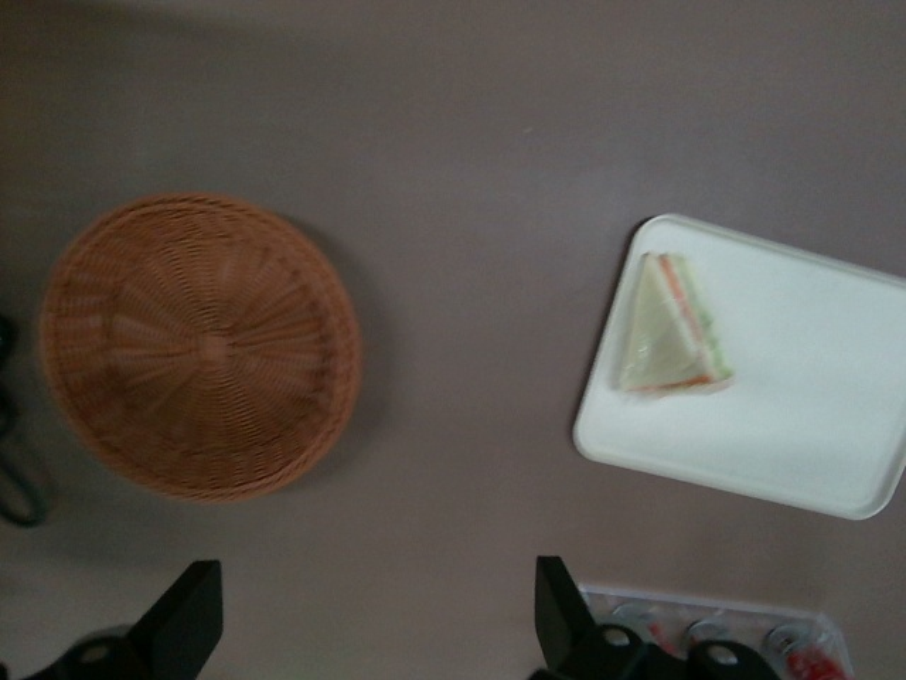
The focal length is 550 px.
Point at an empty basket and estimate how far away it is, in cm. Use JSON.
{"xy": [200, 347], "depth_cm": 54.7}
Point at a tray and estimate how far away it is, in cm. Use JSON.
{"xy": [807, 411], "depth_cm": 59.7}
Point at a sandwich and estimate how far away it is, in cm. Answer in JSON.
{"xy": [668, 330], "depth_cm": 57.1}
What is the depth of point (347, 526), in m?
0.59
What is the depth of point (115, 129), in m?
0.52
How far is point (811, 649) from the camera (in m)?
0.62
